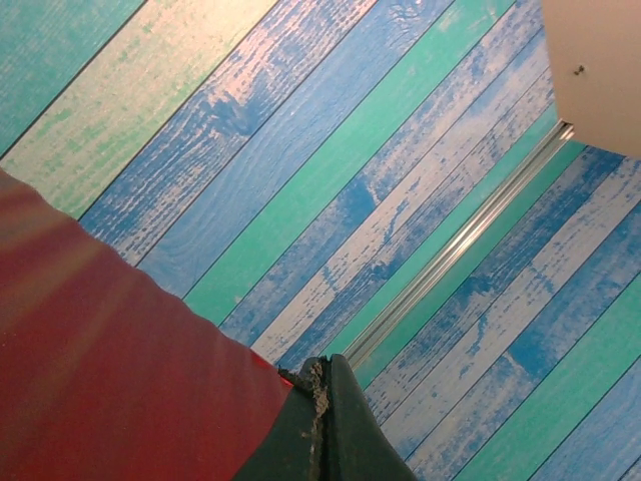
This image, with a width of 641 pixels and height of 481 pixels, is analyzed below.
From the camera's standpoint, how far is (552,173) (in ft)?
2.955

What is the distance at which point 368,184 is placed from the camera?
694 mm

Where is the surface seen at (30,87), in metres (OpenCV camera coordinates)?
(-0.280, -0.147, 0.371)

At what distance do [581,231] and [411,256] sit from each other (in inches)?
13.92

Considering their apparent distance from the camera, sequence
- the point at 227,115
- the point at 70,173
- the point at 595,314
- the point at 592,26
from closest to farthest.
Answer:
1. the point at 70,173
2. the point at 227,115
3. the point at 592,26
4. the point at 595,314

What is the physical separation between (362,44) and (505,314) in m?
0.598

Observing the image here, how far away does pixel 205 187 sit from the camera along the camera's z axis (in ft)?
1.720

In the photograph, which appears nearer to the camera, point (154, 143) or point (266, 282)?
point (154, 143)

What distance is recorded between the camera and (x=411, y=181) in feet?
2.474

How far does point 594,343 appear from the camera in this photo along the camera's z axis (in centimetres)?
70.6

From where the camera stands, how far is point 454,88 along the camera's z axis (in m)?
0.688

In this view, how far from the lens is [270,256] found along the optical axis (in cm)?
64.8

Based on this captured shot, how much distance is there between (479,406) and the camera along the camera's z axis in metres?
0.749

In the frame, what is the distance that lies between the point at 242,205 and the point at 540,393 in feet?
2.056

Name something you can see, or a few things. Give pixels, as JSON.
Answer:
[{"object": "red shell", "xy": [110, 371]}]

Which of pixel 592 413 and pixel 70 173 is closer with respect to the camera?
pixel 70 173

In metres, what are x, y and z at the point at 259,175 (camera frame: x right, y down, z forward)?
(-0.090, -0.094, 0.563)

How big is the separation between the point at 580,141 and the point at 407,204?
45.4 cm
